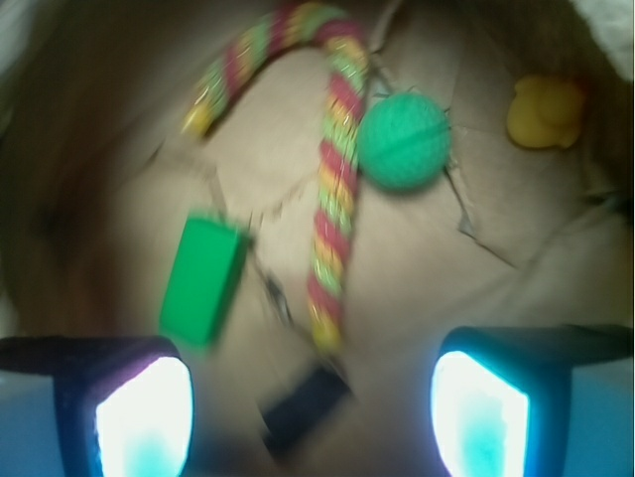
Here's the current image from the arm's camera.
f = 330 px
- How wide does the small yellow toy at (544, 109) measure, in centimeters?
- 3.0 centimeters.
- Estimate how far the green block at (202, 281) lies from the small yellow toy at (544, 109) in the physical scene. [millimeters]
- 176 millimeters.
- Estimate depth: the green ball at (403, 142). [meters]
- 0.126 meters.
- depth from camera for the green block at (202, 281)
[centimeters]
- 16.5 centimeters.
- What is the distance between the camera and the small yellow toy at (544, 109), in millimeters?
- 133 millimeters.
